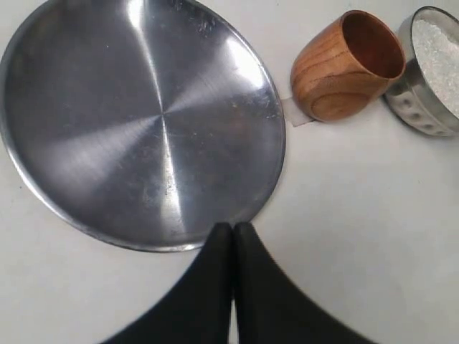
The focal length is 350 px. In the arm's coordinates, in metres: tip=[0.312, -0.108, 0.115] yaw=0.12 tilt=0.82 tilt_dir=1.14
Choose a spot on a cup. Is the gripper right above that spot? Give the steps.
Cup: at (348, 66)
Going straight down, the gripper lands at: (134, 259)
Error right in the image ~ 0.131 m
Error up in the image ~ 0.140 m
Image right, in the arm's axes = (cos(yaw), sin(yaw)) = (cos(0.12), sin(0.12)) = (0.993, 0.120)
Image up, in the arm's axes = (-sin(yaw), cos(yaw)) = (-0.120, 0.993)
Move = error right * image right + error up * image up = 0.131 * (0.993, 0.120) + 0.140 * (-0.120, 0.993) = (0.113, 0.155) m
New position = tip + move = (0.312, -0.108) + (0.113, 0.155) = (0.425, 0.047) m
Length of the move = sqrt(0.113**2 + 0.155**2) = 0.192 m
Lined up (within 0.02 m)? 0.192 >= 0.02, so no
